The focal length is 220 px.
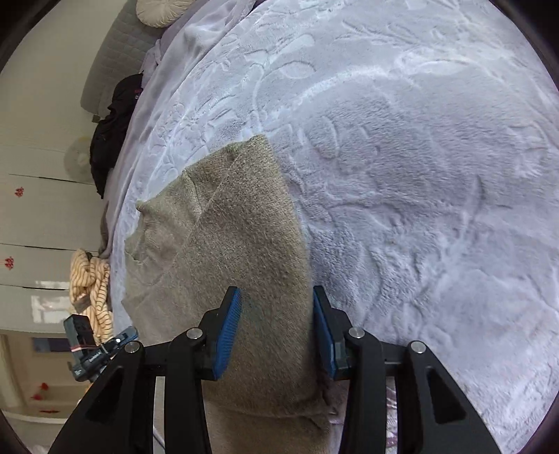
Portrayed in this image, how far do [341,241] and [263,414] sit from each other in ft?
0.398

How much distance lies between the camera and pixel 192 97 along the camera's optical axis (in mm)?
206

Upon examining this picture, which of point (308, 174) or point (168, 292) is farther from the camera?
point (168, 292)

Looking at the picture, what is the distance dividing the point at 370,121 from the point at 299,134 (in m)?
0.039

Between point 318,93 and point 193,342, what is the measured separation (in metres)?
0.138

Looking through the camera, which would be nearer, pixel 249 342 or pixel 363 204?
pixel 363 204

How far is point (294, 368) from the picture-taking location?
0.321ft

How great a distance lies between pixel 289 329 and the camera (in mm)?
101

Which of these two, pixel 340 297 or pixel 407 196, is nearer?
pixel 407 196

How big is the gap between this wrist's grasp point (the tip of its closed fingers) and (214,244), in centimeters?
5.2

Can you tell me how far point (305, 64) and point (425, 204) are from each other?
0.121 meters

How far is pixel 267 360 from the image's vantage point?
0.107 metres

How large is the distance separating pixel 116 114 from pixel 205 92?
99.0 centimetres

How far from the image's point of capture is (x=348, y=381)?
87 millimetres

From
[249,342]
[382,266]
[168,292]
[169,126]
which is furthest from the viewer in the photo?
[169,126]

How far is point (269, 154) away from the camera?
107mm

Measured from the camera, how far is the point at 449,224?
6.6 centimetres

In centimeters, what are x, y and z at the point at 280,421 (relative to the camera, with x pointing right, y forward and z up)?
(0.3, 10.4, -12.1)

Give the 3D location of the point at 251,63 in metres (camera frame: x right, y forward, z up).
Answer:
(-0.022, 0.147, 0.159)

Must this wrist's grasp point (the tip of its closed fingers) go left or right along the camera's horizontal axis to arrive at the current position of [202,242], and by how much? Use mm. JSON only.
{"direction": "left", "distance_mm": 51}

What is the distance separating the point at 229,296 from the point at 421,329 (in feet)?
0.314

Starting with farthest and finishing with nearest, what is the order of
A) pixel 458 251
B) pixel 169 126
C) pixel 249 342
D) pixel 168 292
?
pixel 169 126, pixel 168 292, pixel 249 342, pixel 458 251

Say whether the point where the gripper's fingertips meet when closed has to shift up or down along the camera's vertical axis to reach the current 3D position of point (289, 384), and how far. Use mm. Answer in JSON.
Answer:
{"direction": "down", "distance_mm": 44}

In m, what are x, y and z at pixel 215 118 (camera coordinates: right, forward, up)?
(-0.053, 0.167, 0.108)

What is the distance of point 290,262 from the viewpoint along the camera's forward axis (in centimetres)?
10.4

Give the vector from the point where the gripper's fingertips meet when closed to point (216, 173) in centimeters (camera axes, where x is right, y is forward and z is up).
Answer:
(-4.0, 0.7, 8.0)

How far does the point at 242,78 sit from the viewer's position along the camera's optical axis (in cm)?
15.1
